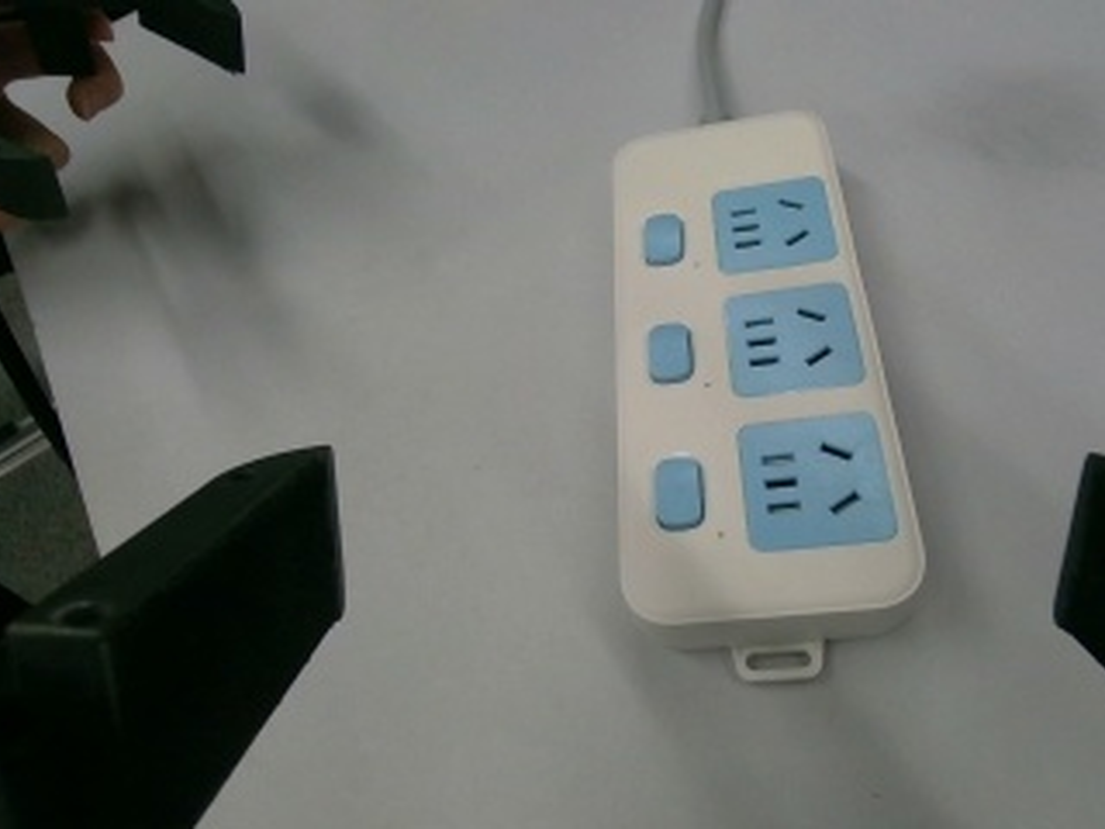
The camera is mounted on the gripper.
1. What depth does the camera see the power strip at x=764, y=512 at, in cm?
Depth: 18.0cm.
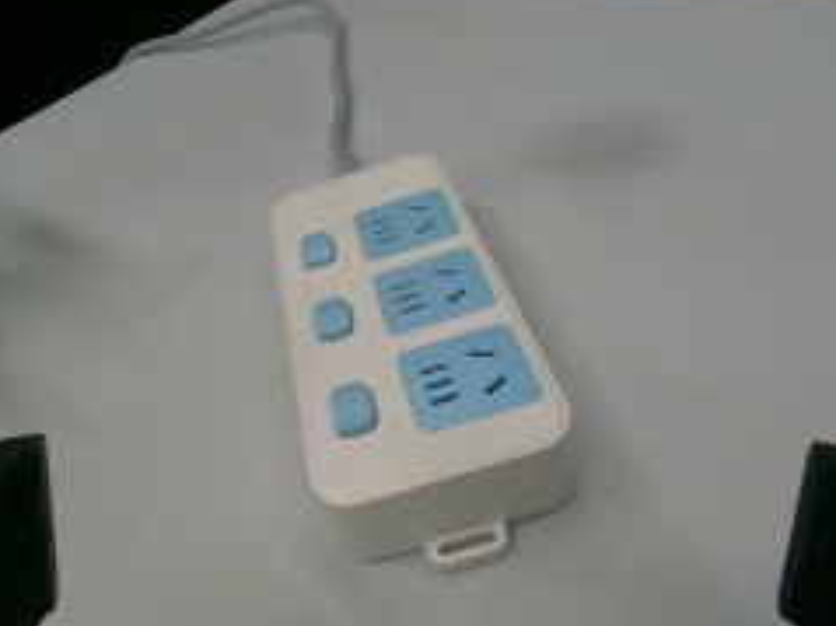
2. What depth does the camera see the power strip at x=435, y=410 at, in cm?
Depth: 20.8cm.
